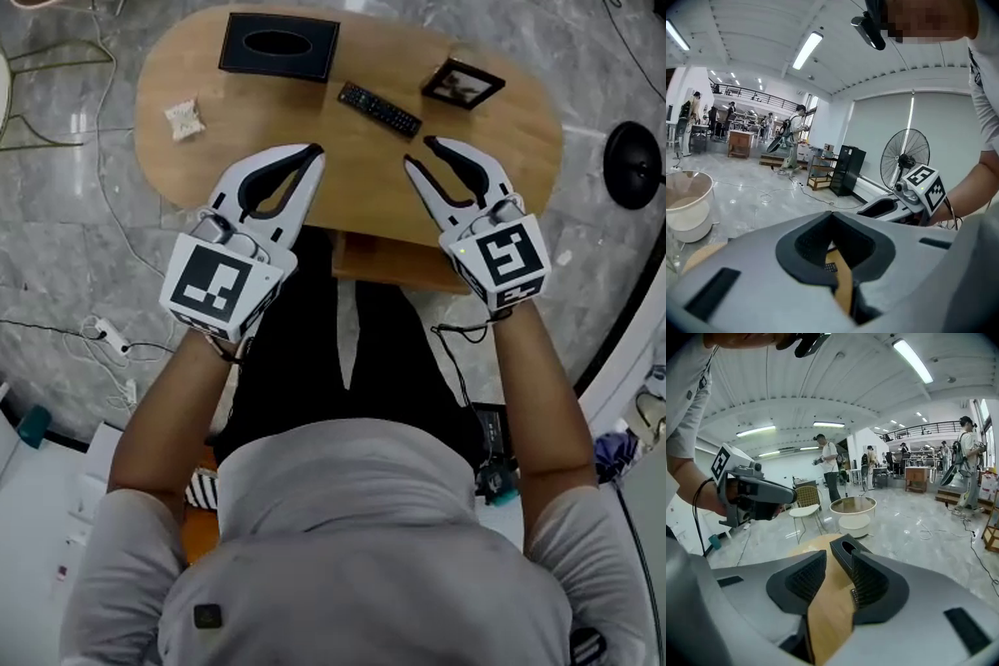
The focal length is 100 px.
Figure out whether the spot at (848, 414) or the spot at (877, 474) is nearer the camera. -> spot at (848, 414)
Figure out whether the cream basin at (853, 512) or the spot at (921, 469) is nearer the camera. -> cream basin at (853, 512)
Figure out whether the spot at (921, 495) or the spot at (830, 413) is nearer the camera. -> spot at (921, 495)
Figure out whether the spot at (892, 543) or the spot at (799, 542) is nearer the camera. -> spot at (892, 543)
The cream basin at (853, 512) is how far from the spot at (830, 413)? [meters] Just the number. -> 3.52
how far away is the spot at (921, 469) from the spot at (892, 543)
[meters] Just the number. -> 2.46
